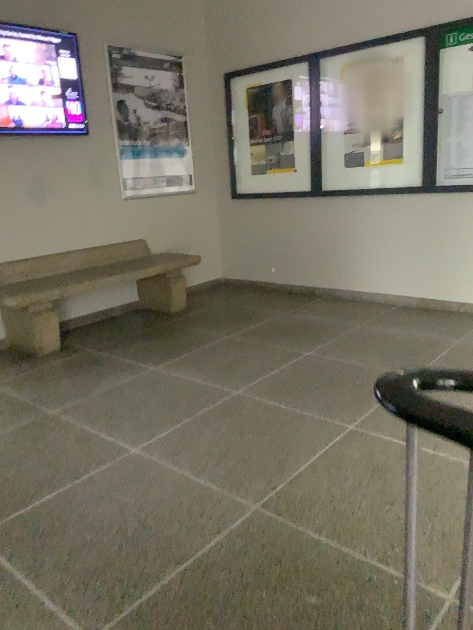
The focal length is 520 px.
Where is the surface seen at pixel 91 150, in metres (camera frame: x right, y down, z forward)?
(-1.16, -1.27, 4.21)

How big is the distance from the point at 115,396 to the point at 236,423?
78 centimetres

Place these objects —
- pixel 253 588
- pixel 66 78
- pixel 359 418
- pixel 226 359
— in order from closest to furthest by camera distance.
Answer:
pixel 253 588, pixel 359 418, pixel 226 359, pixel 66 78

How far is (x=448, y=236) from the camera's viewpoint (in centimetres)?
387

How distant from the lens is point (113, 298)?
4422mm

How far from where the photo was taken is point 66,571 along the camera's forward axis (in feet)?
5.24

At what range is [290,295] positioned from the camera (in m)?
4.77

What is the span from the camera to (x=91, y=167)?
4.23 meters

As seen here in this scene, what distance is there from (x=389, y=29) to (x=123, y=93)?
2144 millimetres

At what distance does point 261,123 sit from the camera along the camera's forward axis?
4.73 meters

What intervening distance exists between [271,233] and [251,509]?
3.40m

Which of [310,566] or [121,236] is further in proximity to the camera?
[121,236]

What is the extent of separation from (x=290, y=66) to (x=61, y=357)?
2.99m

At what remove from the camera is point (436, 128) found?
374cm

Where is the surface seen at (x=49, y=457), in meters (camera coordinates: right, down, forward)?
(-0.81, 0.65, 2.27)

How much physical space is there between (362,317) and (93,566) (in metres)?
2.89

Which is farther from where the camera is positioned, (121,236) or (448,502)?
(121,236)

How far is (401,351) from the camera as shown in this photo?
320cm

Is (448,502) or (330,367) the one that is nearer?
(448,502)

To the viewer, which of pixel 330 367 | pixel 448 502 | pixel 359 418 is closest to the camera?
pixel 448 502

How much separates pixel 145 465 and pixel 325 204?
3006 mm

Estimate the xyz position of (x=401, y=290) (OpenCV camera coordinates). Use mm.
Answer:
(1333, -142, 4203)

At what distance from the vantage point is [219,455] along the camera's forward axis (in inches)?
87.1
